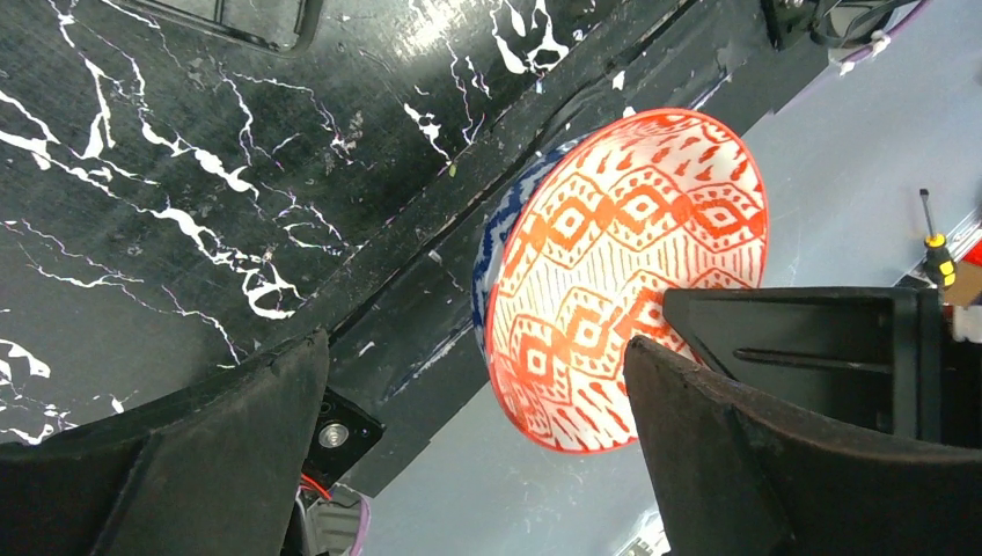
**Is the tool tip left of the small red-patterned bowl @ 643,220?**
Yep.

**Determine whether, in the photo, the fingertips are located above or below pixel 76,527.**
Above.

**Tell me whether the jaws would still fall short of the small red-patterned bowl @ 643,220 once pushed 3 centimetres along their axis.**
Yep.

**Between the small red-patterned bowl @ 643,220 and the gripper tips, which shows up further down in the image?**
The gripper tips.

